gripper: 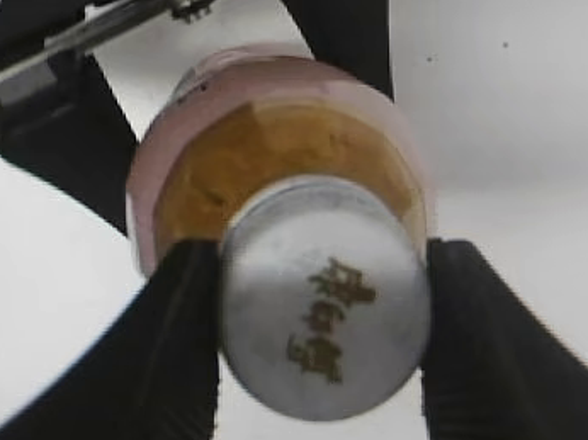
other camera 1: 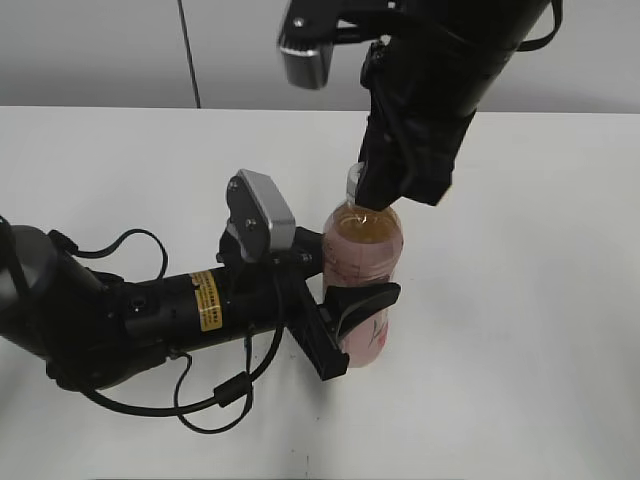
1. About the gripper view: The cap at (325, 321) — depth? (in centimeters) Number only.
9.8
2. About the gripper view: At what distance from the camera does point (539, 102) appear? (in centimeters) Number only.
32.7
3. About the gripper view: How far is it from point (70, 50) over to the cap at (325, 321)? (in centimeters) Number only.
11.1
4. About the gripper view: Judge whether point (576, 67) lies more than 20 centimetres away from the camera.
yes
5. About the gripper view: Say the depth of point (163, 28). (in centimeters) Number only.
30.9
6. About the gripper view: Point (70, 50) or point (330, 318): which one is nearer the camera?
point (330, 318)
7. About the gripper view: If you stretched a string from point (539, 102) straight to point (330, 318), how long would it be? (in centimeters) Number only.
25.4
